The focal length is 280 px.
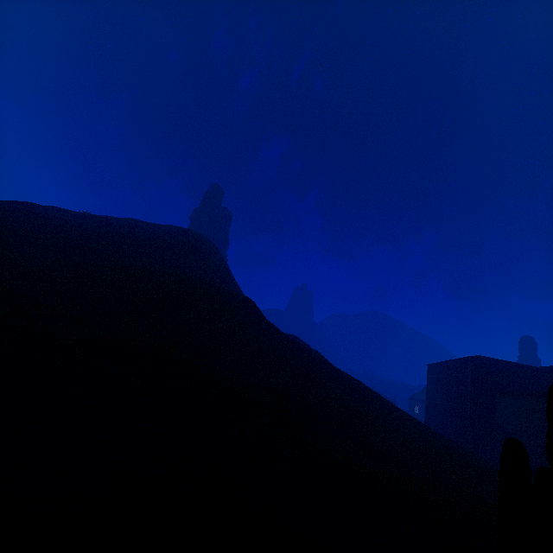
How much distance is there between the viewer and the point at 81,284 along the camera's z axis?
768 inches

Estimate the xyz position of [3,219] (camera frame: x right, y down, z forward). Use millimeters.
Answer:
(-26102, -5484, 26391)

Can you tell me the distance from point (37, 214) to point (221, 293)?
23636 millimetres

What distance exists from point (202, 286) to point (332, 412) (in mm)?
15702

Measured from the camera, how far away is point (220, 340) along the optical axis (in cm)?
2325

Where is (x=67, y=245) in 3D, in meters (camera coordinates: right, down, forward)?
(-19.53, -2.87, 25.88)

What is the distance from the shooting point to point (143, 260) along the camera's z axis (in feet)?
98.9

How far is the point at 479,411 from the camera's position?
33.8 meters

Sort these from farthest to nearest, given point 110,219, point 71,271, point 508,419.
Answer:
point 110,219 > point 508,419 > point 71,271

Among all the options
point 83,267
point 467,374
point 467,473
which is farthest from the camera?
point 467,374

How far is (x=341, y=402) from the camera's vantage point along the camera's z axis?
2281 cm

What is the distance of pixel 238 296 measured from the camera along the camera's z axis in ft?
96.9

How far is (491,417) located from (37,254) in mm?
50620

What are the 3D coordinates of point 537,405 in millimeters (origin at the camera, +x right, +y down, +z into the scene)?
(24732, 12264, 26250)

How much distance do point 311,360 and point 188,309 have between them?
45.3 ft

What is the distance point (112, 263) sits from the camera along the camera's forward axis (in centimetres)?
2556

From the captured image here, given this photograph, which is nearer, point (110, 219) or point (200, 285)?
point (200, 285)

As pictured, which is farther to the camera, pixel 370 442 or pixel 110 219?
pixel 110 219

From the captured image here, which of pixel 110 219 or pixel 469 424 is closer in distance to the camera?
pixel 469 424

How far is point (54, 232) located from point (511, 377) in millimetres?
54952

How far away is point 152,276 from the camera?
24.8m

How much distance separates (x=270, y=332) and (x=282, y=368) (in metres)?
4.98

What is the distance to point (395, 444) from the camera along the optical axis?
20.1m
